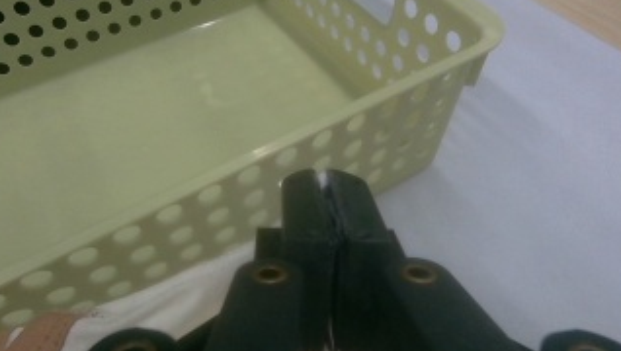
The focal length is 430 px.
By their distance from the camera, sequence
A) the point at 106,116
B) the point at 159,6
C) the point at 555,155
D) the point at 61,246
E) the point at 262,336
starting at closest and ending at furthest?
the point at 262,336
the point at 61,246
the point at 555,155
the point at 106,116
the point at 159,6

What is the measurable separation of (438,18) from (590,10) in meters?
0.227

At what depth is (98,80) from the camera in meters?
0.280

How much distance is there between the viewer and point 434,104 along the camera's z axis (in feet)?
0.600

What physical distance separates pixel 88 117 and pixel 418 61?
20.0 cm

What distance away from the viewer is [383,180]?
0.213m

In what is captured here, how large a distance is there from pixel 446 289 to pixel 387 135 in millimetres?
120

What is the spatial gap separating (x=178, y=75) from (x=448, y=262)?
0.670 ft

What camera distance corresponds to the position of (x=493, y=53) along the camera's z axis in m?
0.290

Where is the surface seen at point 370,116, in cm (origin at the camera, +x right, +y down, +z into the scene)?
(2.2, -2.2, 16.2)

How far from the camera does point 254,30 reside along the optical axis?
0.309 m

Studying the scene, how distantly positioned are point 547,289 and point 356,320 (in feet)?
0.489

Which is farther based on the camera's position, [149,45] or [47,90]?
[149,45]

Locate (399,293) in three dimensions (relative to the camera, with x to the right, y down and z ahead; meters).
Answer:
(0.014, 0.018, 0.067)

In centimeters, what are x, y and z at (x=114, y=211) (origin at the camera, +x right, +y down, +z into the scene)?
(-10.5, 1.9, 22.1)

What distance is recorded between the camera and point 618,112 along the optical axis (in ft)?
0.837

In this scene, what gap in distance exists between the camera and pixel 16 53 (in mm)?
256

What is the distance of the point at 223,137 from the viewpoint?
0.250m

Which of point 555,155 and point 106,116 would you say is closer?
point 555,155

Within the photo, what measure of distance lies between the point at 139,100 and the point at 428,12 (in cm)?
18.1

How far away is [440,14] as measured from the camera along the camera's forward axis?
0.190m

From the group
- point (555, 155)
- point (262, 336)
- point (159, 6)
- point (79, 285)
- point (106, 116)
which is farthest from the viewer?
point (159, 6)

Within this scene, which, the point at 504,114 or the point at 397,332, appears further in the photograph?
the point at 504,114
